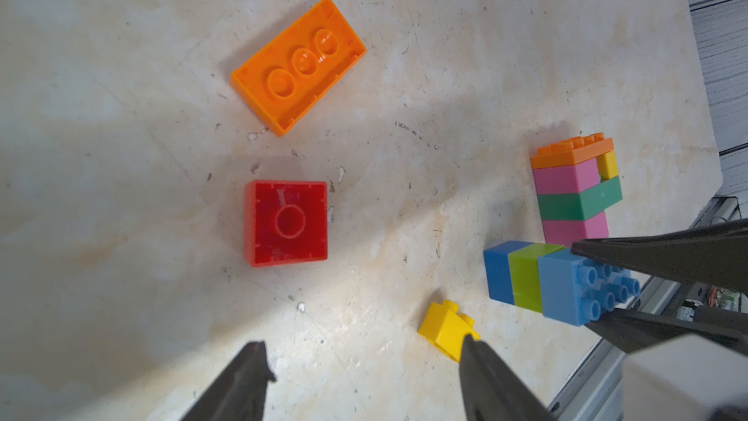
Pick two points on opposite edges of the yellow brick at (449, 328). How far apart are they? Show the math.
Physical size: about 2.3 cm
Edges: (435, 346), (462, 313)
Apparent size = sqrt((462 - 435)^2 + (346 - 313)^2) = 43 px
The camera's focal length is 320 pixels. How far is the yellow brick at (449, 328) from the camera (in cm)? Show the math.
Distance = focal length * physical size / apparent size = 320 * 2.3 / 43 = 17.1 cm
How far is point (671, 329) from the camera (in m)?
0.16
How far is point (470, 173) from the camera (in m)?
0.21
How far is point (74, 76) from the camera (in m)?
0.12
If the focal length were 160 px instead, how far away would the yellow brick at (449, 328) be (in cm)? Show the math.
Distance = focal length * physical size / apparent size = 160 * 2.3 / 43 = 8.6 cm
